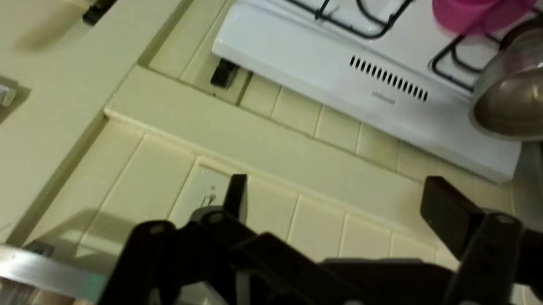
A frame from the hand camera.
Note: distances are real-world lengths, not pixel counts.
A straight line from the spot at column 8, row 226 to the spot at column 18, row 295 would be three inches long.
The camera is separated from the spot at column 295, row 176 by twenty inches.
The spot at column 357, row 182 appears at a camera distance of twenty-two inches.
Comparing the spot at column 142, row 148 and the spot at column 18, row 295, the more distant object is the spot at column 142, row 148.
The nearer to the camera, of the spot at column 93, row 221 and the spot at column 477, row 267, is the spot at column 477, row 267.
The spot at column 8, row 226 sits fifteen inches from the camera.
The vector from the spot at column 93, row 221 to the spot at column 295, row 176 has a length of eleven inches.
